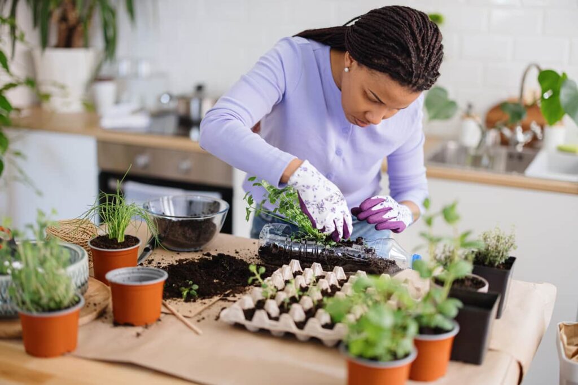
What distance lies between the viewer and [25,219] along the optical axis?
328 cm

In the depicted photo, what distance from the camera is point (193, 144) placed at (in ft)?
9.07

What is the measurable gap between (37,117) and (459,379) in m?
2.82

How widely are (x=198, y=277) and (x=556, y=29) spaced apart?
2081 millimetres

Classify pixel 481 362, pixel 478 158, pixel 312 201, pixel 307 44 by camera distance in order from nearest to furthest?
pixel 481 362 → pixel 312 201 → pixel 307 44 → pixel 478 158

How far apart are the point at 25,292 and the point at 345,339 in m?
0.52

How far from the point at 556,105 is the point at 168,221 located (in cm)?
146

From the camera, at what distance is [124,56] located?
3.54m

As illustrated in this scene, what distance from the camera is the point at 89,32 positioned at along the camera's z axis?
3574 millimetres

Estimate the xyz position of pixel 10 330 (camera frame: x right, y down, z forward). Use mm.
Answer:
(-485, 241, 1085)

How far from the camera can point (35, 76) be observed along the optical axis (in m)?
3.51

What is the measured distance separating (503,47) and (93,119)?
6.68 feet

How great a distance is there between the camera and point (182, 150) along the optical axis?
281cm

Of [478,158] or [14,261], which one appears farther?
[478,158]

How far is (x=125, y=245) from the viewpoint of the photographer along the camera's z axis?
52.2 inches

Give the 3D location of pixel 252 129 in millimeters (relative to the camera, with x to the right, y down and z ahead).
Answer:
(-108, -184, 1816)

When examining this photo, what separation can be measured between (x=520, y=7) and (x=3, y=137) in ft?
7.36

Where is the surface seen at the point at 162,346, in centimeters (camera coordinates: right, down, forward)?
(-22, 27, 108)

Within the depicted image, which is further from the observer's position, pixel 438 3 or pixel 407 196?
pixel 438 3

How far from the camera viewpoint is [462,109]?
2916mm

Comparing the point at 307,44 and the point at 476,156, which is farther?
the point at 476,156

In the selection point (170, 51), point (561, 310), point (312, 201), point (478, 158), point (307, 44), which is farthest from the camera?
point (170, 51)

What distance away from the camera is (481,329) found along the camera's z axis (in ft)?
3.40
